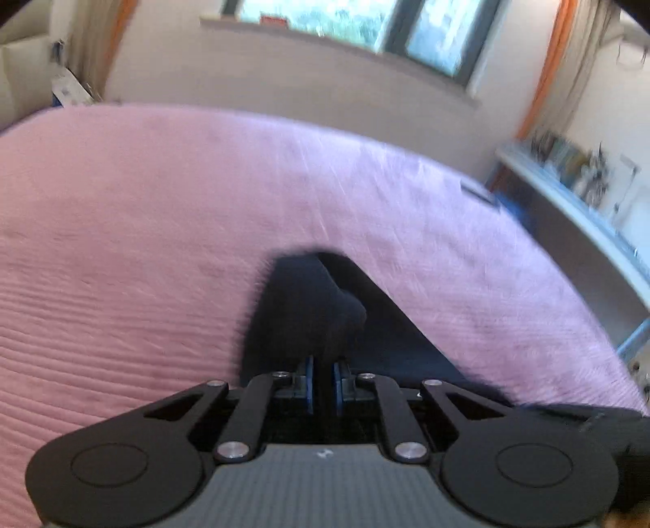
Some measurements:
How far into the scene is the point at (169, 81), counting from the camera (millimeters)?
1190 mm
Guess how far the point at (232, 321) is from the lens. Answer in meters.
0.278 m
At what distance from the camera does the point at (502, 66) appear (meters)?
1.280 m
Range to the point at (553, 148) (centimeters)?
145.1 cm
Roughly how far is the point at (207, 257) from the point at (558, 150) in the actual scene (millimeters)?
2204 mm
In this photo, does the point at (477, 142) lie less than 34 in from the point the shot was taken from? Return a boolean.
False
